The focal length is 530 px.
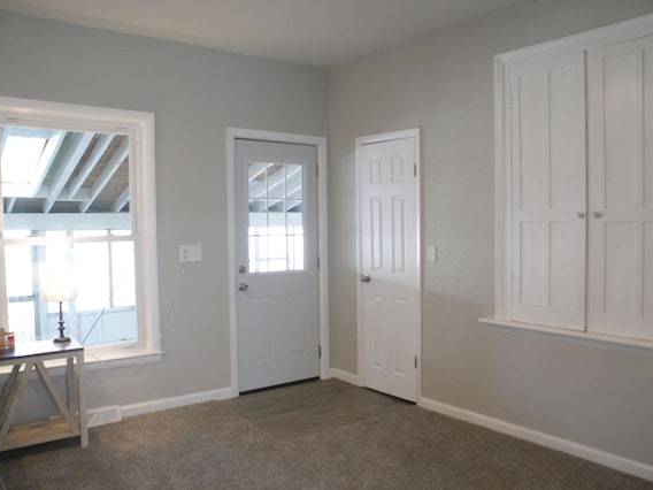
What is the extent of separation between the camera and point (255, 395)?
4.22 meters

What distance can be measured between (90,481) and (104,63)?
261 centimetres

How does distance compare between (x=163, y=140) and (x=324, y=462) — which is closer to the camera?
(x=324, y=462)

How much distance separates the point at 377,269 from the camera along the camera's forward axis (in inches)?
165

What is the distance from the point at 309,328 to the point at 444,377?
1.34m

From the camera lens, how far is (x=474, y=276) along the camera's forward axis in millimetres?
3475

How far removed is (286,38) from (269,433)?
273cm

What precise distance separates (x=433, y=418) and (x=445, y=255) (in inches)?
44.1

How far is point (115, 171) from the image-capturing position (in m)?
3.80

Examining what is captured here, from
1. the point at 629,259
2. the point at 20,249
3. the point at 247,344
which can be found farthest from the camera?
the point at 247,344

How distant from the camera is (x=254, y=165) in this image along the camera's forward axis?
14.1ft

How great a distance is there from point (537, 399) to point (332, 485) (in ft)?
4.41

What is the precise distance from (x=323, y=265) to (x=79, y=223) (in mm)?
1949

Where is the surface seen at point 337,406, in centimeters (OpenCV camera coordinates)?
(8, 120, 391)

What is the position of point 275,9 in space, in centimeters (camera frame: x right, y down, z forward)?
(-32, -146, 327)

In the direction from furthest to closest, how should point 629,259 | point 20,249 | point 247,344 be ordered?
1. point 247,344
2. point 20,249
3. point 629,259

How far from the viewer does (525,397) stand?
3183 mm

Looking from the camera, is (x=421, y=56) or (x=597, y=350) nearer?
(x=597, y=350)

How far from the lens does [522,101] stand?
125 inches

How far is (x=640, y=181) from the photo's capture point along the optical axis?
8.79 feet

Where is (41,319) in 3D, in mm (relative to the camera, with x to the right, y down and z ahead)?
(-1891, 493, 3550)

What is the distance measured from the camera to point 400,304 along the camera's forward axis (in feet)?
13.2
